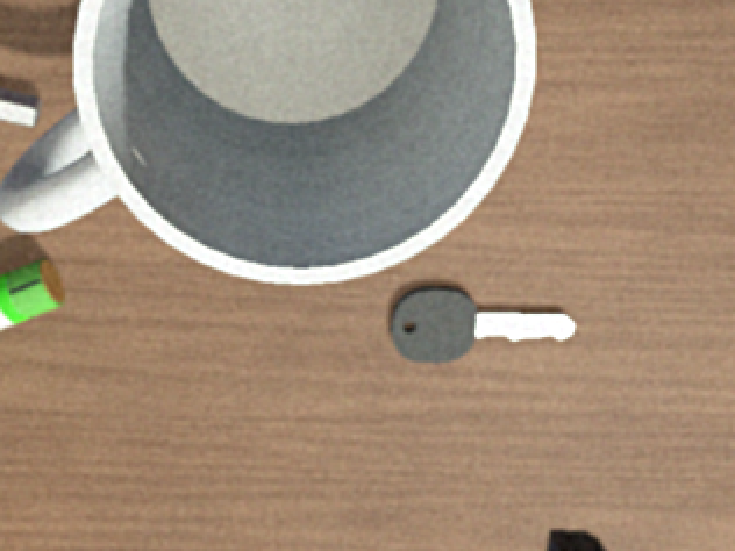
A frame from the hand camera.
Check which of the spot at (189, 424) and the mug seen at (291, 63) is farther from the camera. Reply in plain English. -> Of the spot at (189, 424) and the mug seen at (291, 63), the one sitting further away is the spot at (189, 424).
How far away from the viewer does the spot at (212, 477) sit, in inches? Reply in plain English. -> Along the camera's viewing axis, the spot at (212, 477) is 12 in out.
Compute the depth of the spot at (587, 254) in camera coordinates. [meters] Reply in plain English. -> Seen from the camera, the spot at (587, 254) lies at a depth of 0.28 m.
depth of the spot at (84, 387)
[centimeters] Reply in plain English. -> The spot at (84, 387) has a depth from the camera of 29 cm.
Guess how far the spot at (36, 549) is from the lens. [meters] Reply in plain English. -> In camera coordinates, the spot at (36, 549) has a depth of 0.32 m.
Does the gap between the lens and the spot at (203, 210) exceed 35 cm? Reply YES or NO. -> NO
